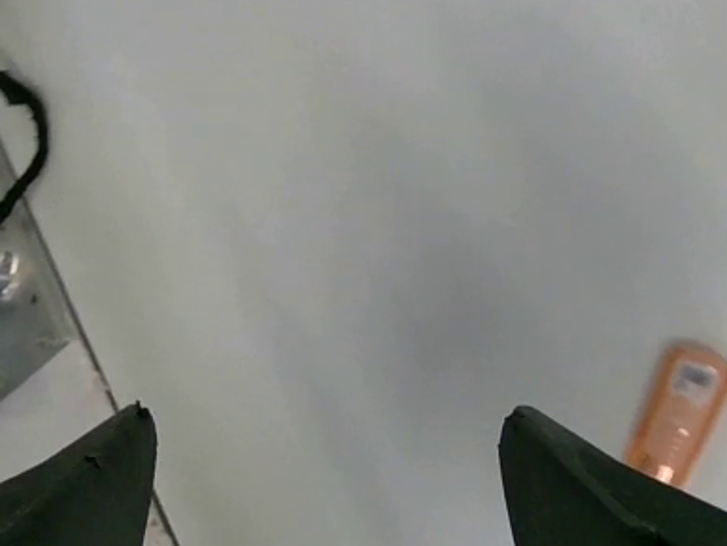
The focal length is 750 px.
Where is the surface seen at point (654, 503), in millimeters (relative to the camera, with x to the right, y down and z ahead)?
(37, 29, 93)

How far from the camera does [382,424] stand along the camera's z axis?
0.376 m

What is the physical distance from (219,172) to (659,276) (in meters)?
0.242

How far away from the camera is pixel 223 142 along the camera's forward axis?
1.405ft

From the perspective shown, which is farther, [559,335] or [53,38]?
[53,38]

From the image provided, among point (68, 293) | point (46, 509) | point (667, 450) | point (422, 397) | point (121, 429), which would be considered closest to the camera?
point (46, 509)

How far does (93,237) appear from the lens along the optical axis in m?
0.467

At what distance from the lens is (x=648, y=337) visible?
32.5 cm

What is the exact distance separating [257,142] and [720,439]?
274 mm

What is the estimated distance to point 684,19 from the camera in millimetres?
328

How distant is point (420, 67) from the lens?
1.242ft

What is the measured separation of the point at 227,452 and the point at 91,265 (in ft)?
0.500

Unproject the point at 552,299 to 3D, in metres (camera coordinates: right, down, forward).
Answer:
(0.086, 0.012, 0.343)

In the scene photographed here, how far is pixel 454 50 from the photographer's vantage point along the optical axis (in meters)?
0.372

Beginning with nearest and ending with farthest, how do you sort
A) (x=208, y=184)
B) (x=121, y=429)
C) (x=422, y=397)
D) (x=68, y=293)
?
(x=121, y=429), (x=422, y=397), (x=208, y=184), (x=68, y=293)

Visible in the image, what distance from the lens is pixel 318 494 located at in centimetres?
38.8

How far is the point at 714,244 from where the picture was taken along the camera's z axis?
0.316 meters

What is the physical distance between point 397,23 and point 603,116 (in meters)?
0.116

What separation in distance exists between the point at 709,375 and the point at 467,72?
0.178 meters

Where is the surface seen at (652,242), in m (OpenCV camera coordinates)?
(0.125, -0.013, 0.327)

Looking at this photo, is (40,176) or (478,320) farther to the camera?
(40,176)

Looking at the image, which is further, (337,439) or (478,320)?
(337,439)

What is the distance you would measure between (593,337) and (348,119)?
0.547ft
